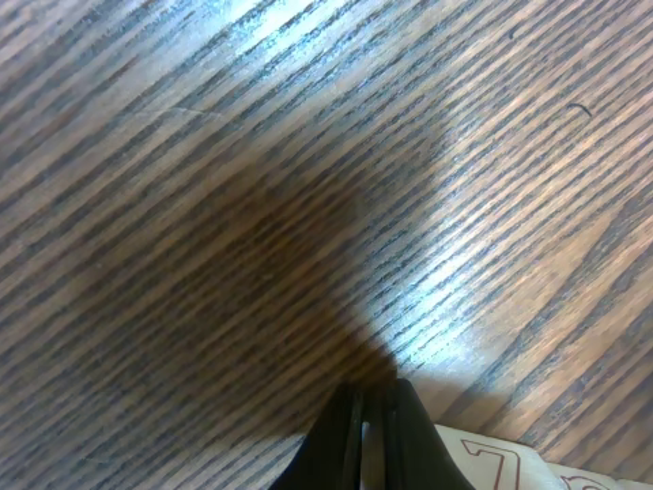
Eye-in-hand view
Work out how far the surface at (487, 91) is from the camera's viewpoint.

83 mm

Give the 3D distance separating the surface at (163, 369) and the surface at (532, 251).

80 mm

please estimate depth for the surface at (446, 229)

89 mm

